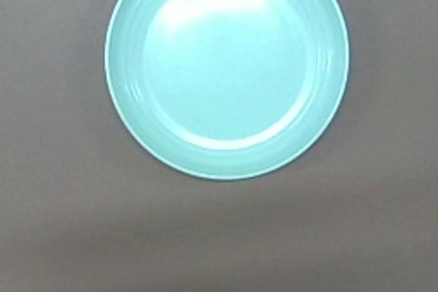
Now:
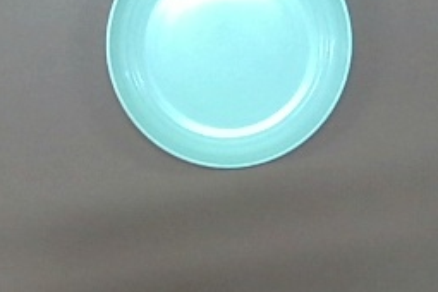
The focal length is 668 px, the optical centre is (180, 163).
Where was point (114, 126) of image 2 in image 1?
[113, 138]
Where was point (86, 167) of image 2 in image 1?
[85, 179]
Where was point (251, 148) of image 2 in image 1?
[250, 159]
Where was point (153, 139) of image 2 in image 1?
[152, 151]
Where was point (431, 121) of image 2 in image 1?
[429, 132]
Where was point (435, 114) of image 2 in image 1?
[432, 125]
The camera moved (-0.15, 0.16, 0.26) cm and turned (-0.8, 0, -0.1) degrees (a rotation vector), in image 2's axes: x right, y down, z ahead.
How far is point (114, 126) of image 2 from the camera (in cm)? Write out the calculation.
Same point in image 1: (113, 138)
Lens distortion: small
Without the rotation = (113, 138) rotated by (0.8, 0, 0.1) degrees = (113, 129)
Disparity in y = 129 - 126 = 3 px, too small to triangulate
Depth by eye ≈ 57.2 cm
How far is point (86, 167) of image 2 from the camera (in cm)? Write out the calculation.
Same point in image 1: (85, 179)
Lens distortion: small
Without the rotation = (85, 179) rotated by (0.8, 0, 0.1) degrees = (85, 170)
Disparity in y = 170 - 167 = 3 px, too small to triangulate
Depth by eye ≈ 57.8 cm
